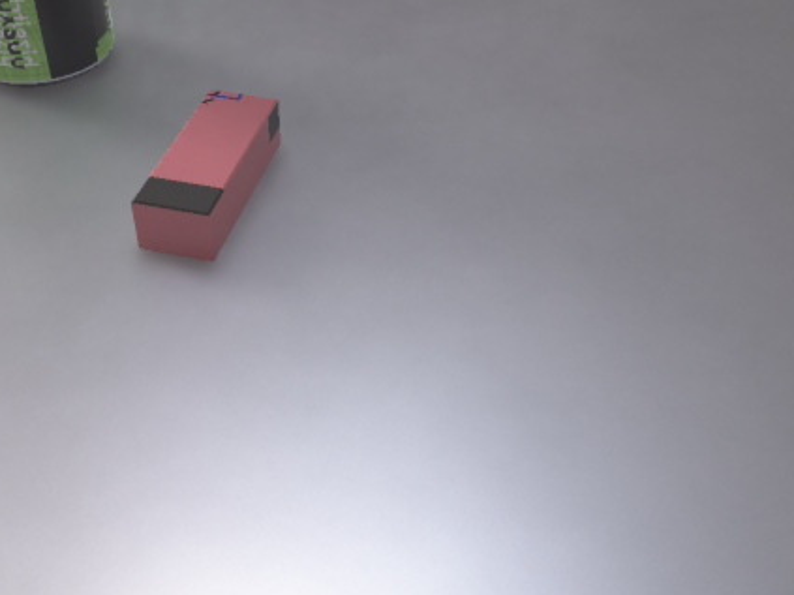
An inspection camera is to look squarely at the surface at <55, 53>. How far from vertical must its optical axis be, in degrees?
90
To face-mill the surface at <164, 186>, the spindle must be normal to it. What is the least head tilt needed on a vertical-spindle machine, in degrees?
0
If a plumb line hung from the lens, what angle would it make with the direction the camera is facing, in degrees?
47
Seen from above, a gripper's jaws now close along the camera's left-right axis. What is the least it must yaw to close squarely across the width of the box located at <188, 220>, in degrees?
11
